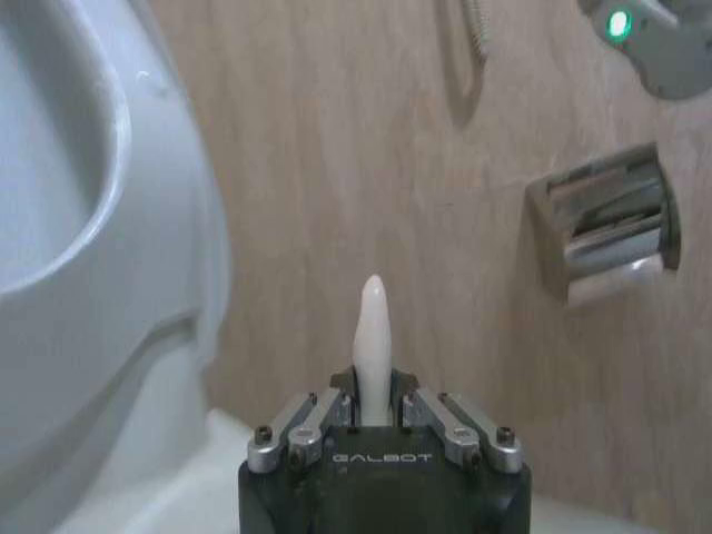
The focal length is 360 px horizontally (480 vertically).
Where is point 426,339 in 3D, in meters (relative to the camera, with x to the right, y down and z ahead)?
(0.104, 0.081, 0.577)

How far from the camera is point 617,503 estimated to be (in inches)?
21.22

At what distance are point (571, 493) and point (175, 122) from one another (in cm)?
63.5

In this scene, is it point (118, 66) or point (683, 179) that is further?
point (683, 179)

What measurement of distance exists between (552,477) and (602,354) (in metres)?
0.16

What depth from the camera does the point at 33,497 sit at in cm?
20.8

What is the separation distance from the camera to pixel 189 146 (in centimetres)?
29.8

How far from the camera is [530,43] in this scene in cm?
53.5

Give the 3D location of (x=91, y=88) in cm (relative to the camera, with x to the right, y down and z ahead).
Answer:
(-19.0, -9.7, 25.5)

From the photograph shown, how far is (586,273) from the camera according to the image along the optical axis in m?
0.46

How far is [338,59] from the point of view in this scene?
0.58m

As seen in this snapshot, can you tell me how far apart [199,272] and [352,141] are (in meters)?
0.34

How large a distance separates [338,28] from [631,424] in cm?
63.5

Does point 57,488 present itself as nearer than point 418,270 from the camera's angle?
Yes

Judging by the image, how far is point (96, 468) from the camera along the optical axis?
0.23m

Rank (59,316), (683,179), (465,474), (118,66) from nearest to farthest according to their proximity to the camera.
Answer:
(465,474) < (59,316) < (118,66) < (683,179)

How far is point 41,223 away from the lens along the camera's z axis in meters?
0.25

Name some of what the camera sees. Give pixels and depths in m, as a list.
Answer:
- chrome paper holder (606, 237): 0.451 m
